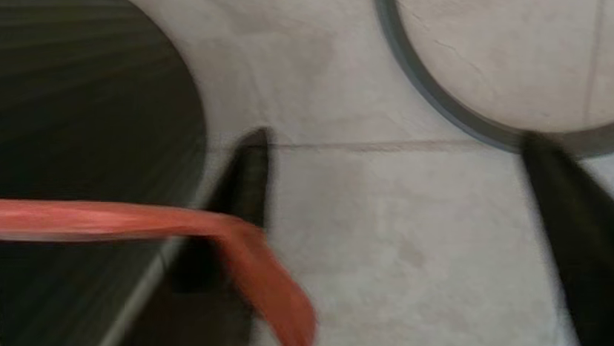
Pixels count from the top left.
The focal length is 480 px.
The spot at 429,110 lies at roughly 310 mm from the camera.
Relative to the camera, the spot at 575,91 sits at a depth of 296 mm.
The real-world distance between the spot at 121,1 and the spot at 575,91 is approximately 283 mm.
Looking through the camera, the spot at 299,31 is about 298 mm away.
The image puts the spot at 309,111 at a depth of 316 mm.
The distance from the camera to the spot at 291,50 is 303 mm.
